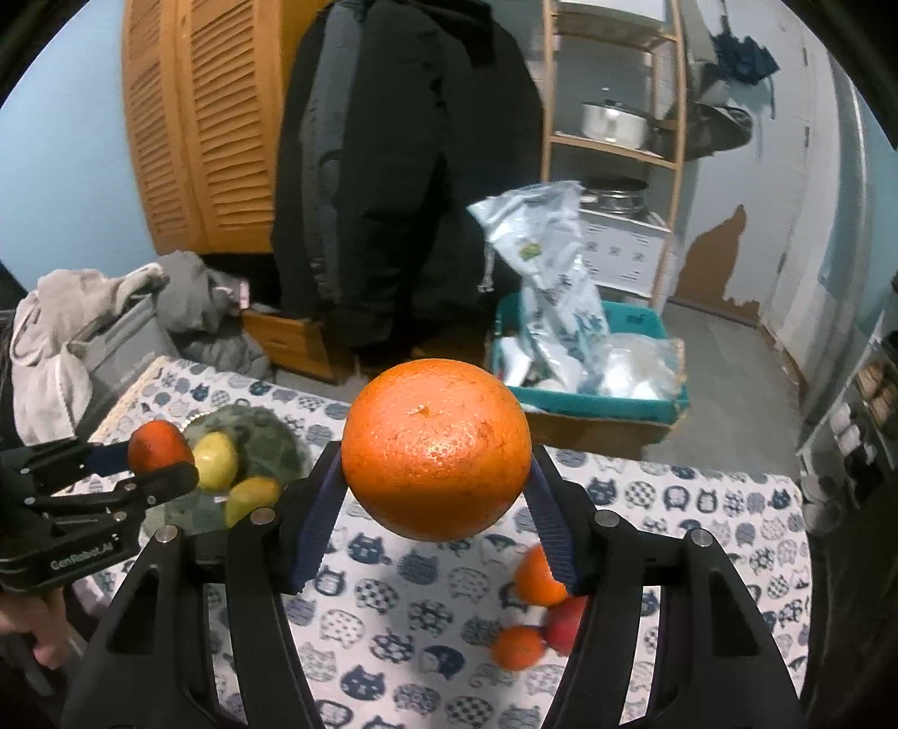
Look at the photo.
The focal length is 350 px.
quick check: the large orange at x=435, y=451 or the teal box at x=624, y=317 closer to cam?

large orange

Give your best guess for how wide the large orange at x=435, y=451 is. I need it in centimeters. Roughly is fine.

6

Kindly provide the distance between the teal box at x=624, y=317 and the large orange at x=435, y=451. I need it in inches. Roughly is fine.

28

